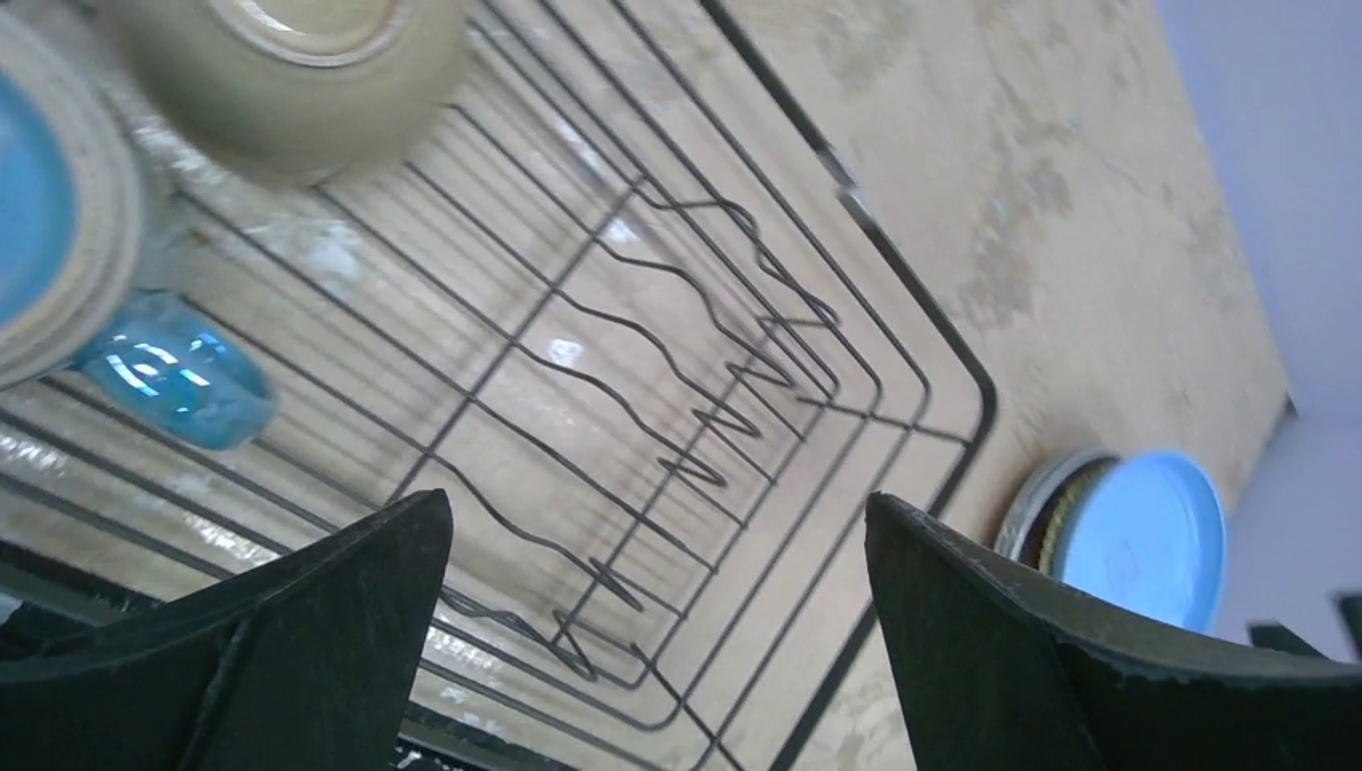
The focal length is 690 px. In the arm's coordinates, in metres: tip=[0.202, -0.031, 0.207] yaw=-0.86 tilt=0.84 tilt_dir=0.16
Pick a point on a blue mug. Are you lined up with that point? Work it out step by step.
Blue mug: at (163, 378)
Spot straight below the gripper: (448, 382)
Gap right in the image ≈ -0.092 m
Gap up in the image ≈ 0.021 m
Image right, in the arm's axes = (cos(yaw), sin(yaw)) = (cos(-0.86), sin(-0.86)) = (0.652, -0.758)
Image up, in the arm's axes = (-sin(yaw), cos(yaw)) = (0.758, 0.652)
Move = gap right × image right + gap up × image up = -0.092 × (0.652, -0.758) + 0.021 × (0.758, 0.652) = (-0.044, 0.083) m
Goal = tip + move = (0.202, -0.031) + (-0.044, 0.083) = (0.158, 0.052) m
Length of the move = √((-0.044)² + 0.083²) = 0.094 m
Lined up (within 0.02 m)? 0.094 ≥ 0.02, so no
